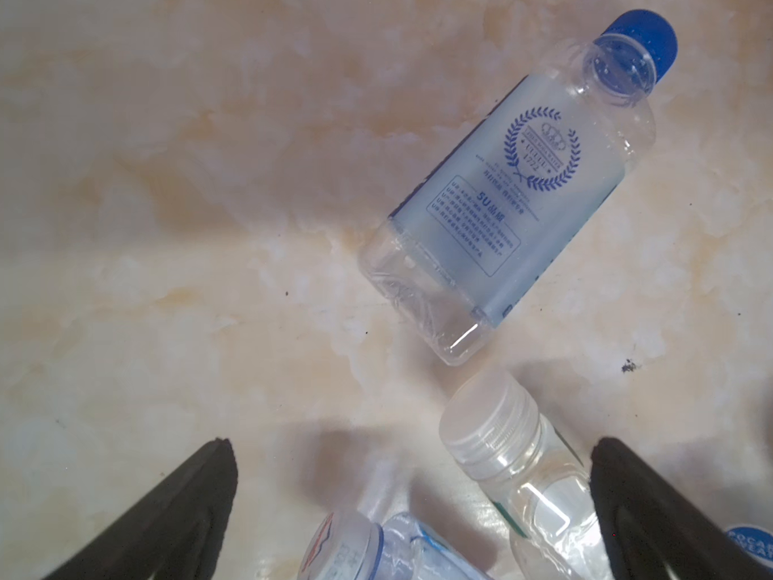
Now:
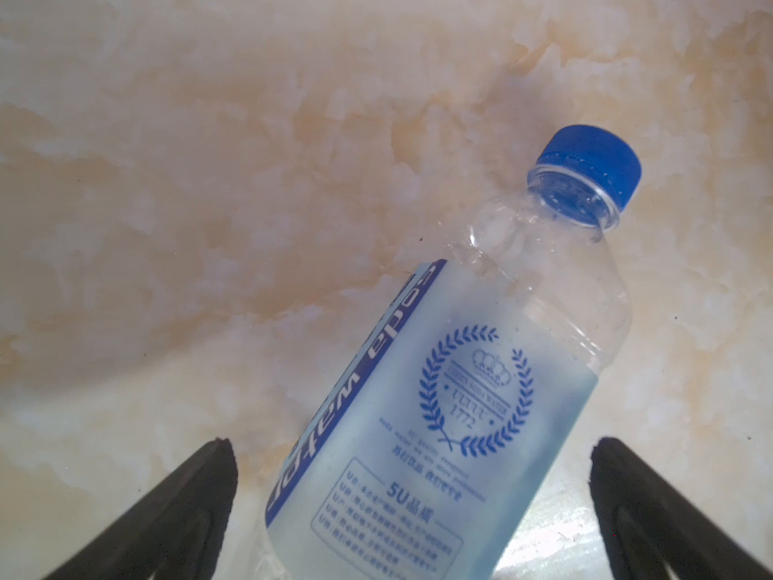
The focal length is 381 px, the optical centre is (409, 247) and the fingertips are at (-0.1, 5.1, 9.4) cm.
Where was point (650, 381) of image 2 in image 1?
[662, 249]
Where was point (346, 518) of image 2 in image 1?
[449, 207]
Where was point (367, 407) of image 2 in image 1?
[468, 149]
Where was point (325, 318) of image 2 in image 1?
[419, 144]
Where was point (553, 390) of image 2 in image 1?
[593, 163]
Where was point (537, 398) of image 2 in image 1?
[581, 163]
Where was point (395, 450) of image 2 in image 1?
[485, 172]
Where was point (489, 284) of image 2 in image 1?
[559, 85]
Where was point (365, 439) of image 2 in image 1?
[465, 164]
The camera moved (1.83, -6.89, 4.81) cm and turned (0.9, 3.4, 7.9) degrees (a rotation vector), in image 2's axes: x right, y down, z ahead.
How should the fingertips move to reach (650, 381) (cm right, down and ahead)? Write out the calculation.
Match in image 1: (662, 249)
Lens distortion: small
Corrected for the turn = (662, 249) rotated by (-0.9, -3.4, -7.9) degrees = (629, 223)
Shift in y = 223 − 381 = -158 px
Pixels from centre = 223 − 247 = -24 px
Depth = (focal length × move down − pixels from centre × move ahead) ÷ shift = (381 × (-6.89) − (-24) × 4.81) ÷ (-158) = (-2625.09 − (-115.44)) ÷ (-158) = -2509.65 ÷ (-158) = 15.9 cm
Right of the camera ≈ 10.1 cm
Down from the camera ≈ 5.3 cm
Offset = (right, down, depth) − fingertips = (10.1, 5.3, 15.9) − (-0.1, 5.1, 9.4) = (10.2, 0.2, 6.5) cm
Would closing now pinch that exact spot? no
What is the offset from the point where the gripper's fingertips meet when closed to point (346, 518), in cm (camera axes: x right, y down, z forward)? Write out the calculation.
Match in image 1: (449, 207)
Lens distortion: small
Corrected for the turn = (449, 207) rotated by (-0.9, -3.4, -7.9) degrees = (421, 210)
Shift in y = 210 − 518 = -308 px
Pixels from centre = 210 − 247 = -37 px
Depth = (focal length × move down − pixels from centre × move ahead) ÷ shift = (381 × (-6.89) − (-37) × 4.81) ÷ (-308) = (-2625.09 − (-177.97)) ÷ (-308) = -2447.12 ÷ (-308) = 7.9 cm
Right of the camera ≈ -1.3 cm
Down from the camera ≈ 5.3 cm
Offset = (right, down, depth) − fingertips = (-1.3, 5.3, 7.9) − (-0.1, 5.1, 9.4) = (-1.2, 0.2, -1.5) cm
Would closing now pinch that exact spot? yes
